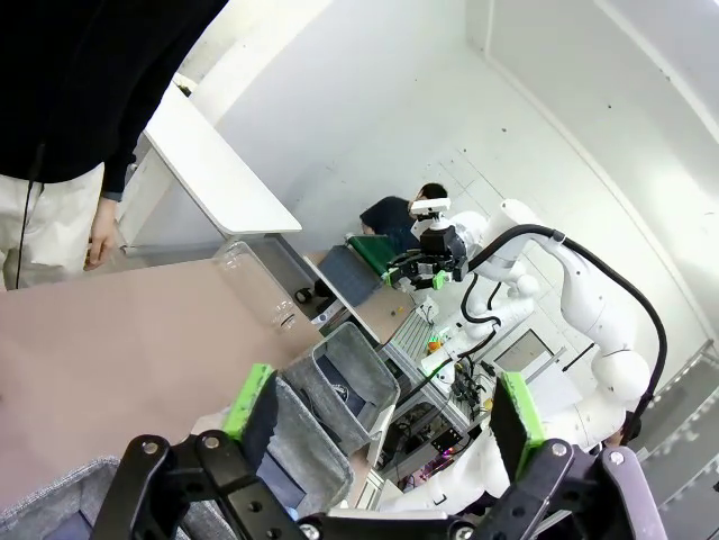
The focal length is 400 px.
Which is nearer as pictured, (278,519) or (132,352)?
(278,519)

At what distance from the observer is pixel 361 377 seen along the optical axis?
1.083 m

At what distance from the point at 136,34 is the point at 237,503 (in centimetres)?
57.1

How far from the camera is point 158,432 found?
0.527 m

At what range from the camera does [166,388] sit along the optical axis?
61.9cm

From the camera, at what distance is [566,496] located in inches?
3.63

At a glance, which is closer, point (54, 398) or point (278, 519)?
point (278, 519)

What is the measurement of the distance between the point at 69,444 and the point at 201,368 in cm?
35.4

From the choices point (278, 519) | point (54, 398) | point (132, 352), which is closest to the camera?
point (278, 519)

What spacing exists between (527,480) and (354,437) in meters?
0.797

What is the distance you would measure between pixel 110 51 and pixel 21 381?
17.73 inches

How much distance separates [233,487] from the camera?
0.086 meters

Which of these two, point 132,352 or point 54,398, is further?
point 132,352

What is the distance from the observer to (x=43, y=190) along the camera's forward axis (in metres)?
0.508

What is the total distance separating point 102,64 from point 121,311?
0.450 metres

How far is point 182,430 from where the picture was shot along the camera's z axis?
57.0 centimetres

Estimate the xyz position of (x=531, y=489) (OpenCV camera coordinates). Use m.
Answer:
(0.039, 0.047, 0.083)

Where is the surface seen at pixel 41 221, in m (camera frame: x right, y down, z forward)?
(-0.571, -0.123, 0.540)

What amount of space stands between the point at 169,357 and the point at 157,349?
0.026 m

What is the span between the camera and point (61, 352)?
0.483 m

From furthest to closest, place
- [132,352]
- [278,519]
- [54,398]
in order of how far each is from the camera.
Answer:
[132,352]
[54,398]
[278,519]

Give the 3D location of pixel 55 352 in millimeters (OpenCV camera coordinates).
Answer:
(-462, 91, 472)

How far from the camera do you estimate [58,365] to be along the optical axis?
46.2 cm
